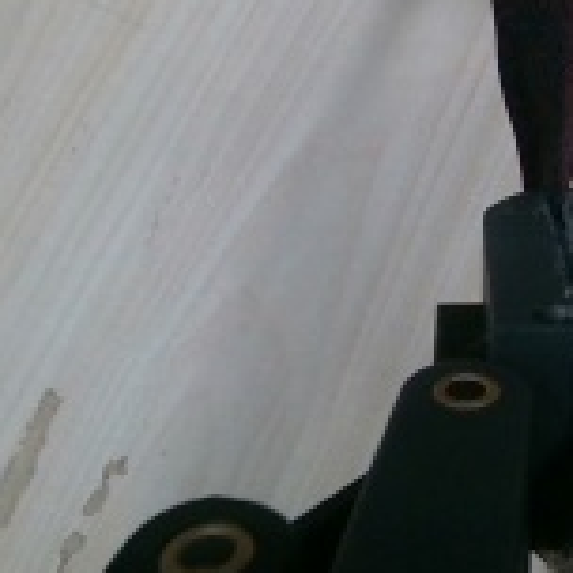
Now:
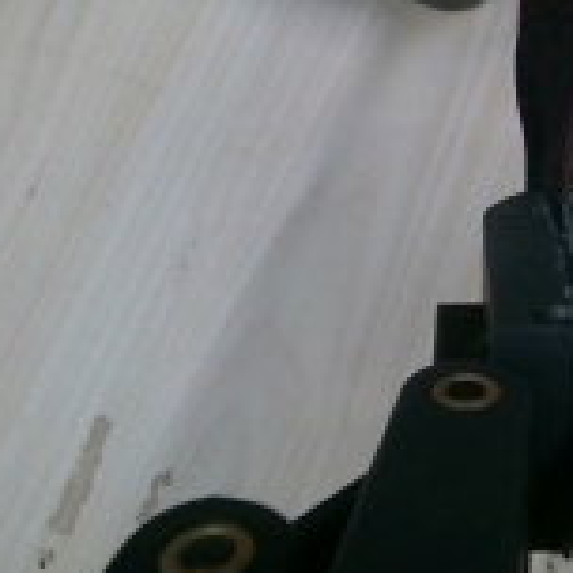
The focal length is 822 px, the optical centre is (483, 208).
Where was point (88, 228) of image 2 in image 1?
[51, 175]
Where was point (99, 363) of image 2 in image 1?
[53, 330]
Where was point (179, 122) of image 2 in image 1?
[160, 61]
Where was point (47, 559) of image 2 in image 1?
out of view
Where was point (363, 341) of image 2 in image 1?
[356, 320]
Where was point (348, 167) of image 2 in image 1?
[350, 121]
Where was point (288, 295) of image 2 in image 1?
[272, 264]
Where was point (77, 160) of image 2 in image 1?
[43, 98]
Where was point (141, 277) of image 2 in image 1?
[106, 233]
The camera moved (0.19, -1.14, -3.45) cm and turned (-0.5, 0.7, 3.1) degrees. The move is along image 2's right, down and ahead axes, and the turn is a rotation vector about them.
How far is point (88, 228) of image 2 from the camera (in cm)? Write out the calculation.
In image 1: (51, 175)
Lens distortion: small
Corrected for the turn = (51, 175) rotated by (0.5, -0.7, -3.1) degrees = (37, 191)
Parallax in x = 37 - 88 = -51 px
Pixels from centre = 37 - 483 = -446 px
Depth = (focal length × move right - pixels from centre × move ahead) / parallax = (822 × 0.19 - (-446) × (-3.45)) / (-51) = (156.18 - 1538.7) / (-51) = -1382.52 / (-51) = 27.1 cm
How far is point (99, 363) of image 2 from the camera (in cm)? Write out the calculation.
In image 1: (53, 330)
Lens distortion: small
Corrected for the turn = (53, 330) rotated by (0.5, -0.7, -3.1) degrees = (48, 347)
Parallax in x = 48 - 99 = -51 px
Pixels from centre = 48 - 483 = -435 px
Depth = (focal length × move right - pixels from centre × move ahead) / parallax = (822 × 0.19 - (-435) × (-3.45)) / (-51) = (156.18 - 1500.75) / (-51) = -1344.57 / (-51) = 26.4 cm
